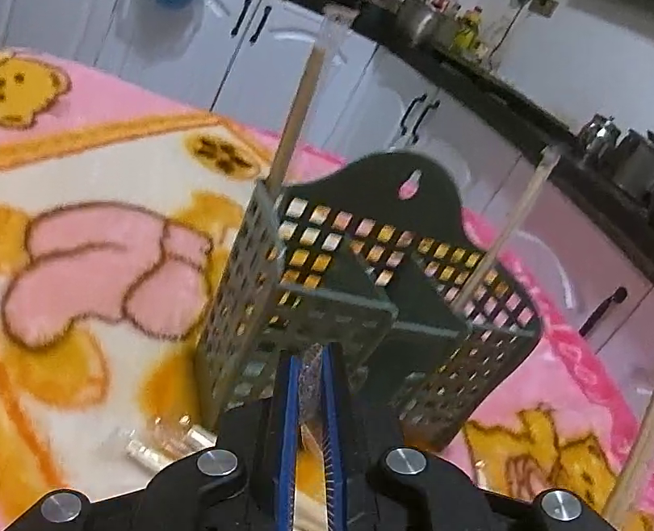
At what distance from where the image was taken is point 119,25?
1.269 metres

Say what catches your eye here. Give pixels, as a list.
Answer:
- dark utensil caddy [366,293]

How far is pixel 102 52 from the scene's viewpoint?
1.309 meters

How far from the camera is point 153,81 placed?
1.415 metres

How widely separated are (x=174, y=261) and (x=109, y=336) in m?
0.097

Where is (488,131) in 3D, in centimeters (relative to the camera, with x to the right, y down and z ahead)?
(34.2, -28.1, 98.8)

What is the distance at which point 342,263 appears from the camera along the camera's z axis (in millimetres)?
280

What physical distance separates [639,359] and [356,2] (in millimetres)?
1613

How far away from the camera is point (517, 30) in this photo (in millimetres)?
1723

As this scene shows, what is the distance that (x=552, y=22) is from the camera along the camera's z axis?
61.58 inches

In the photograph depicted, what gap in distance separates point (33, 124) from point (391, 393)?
1.315 ft

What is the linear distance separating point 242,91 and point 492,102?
0.848 meters

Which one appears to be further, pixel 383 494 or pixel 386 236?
pixel 386 236

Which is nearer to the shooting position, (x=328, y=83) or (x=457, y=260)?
(x=457, y=260)

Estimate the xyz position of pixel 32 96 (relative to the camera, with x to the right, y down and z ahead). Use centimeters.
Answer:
(-31.2, -17.9, 44.1)

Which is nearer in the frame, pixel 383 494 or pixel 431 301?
pixel 383 494

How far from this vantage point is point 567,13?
4.947 feet

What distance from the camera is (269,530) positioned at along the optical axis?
0.222ft
